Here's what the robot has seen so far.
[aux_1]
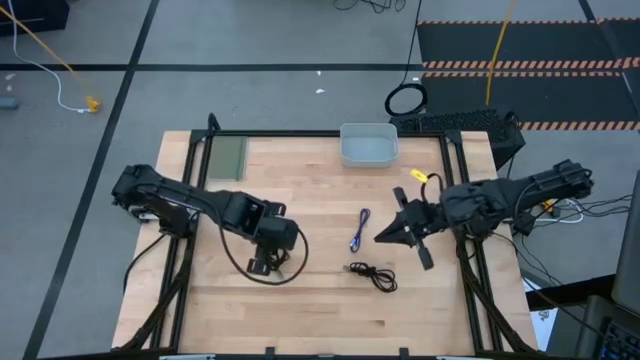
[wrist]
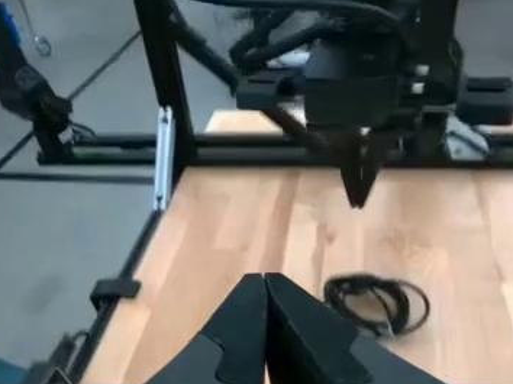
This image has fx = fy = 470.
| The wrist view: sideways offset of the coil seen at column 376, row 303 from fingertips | Right 16 cm. |
